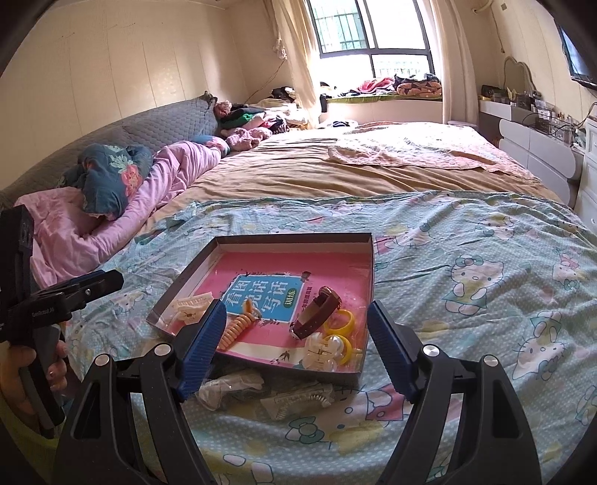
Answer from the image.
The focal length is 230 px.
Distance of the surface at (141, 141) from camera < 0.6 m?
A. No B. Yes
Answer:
A
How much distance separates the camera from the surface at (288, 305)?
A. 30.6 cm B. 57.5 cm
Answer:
A
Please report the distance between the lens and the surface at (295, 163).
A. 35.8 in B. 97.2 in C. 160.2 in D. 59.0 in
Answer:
A
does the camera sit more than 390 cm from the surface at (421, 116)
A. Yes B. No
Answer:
B
